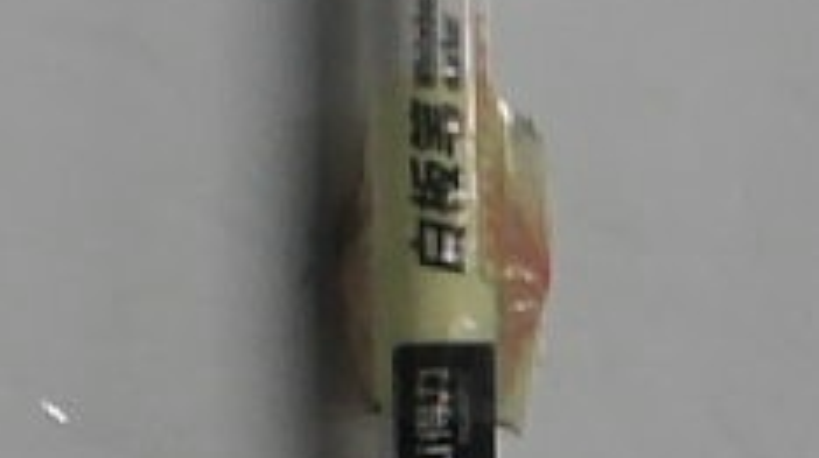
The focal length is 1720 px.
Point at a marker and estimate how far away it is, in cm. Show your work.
Location: (439, 323)
Endpoints: (369, 251), (492, 248)
Span in pixels = √((492 - 369)² + (251 - 248)²) = 123 px
Actual span ≈ 1.5 cm
Distance from the camera = focal length · actual span / span in pixels = 1720 · 1.5 / 123 = 21.0 cm
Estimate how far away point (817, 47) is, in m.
0.256
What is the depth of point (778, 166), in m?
0.254
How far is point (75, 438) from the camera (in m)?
0.222
